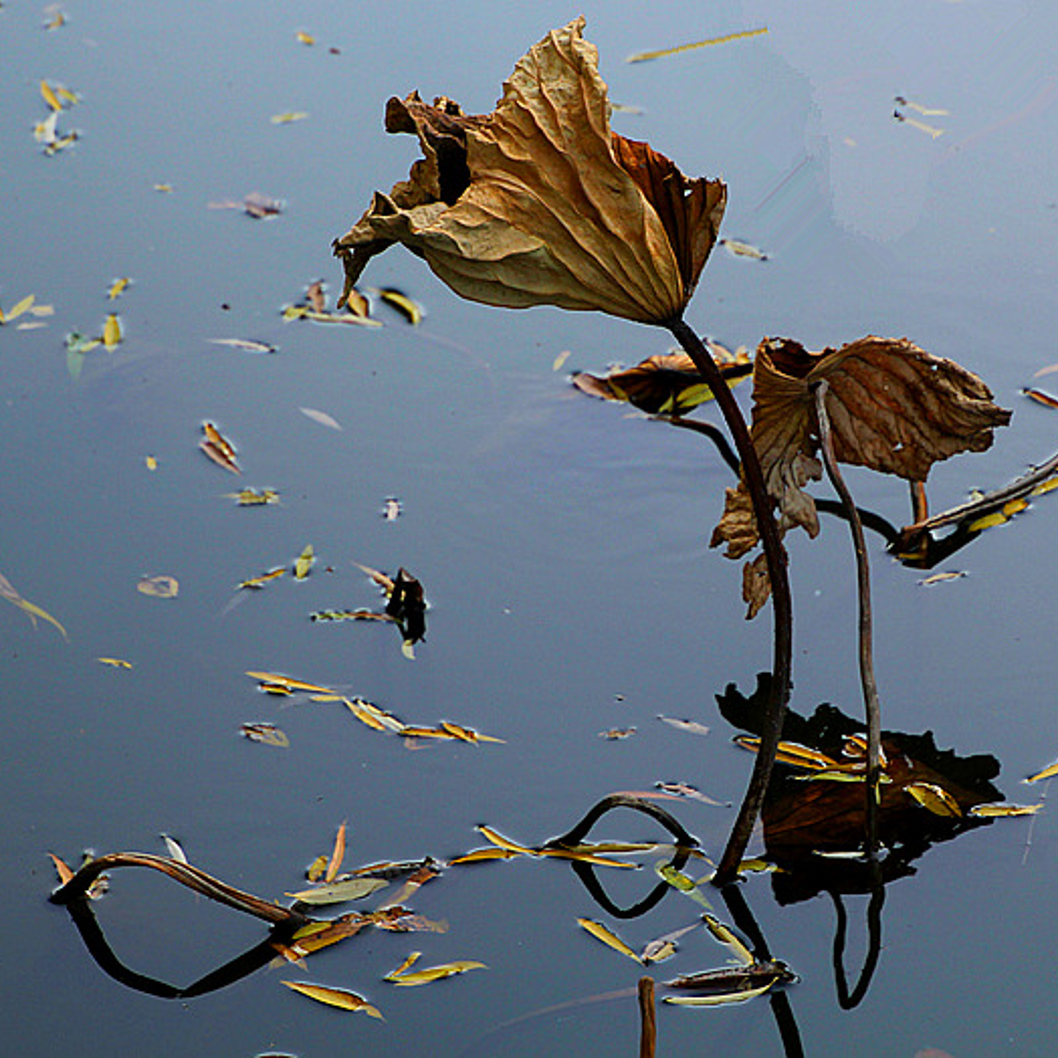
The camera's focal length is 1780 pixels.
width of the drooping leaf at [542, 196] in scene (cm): 28.0
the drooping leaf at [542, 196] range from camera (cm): 146.0
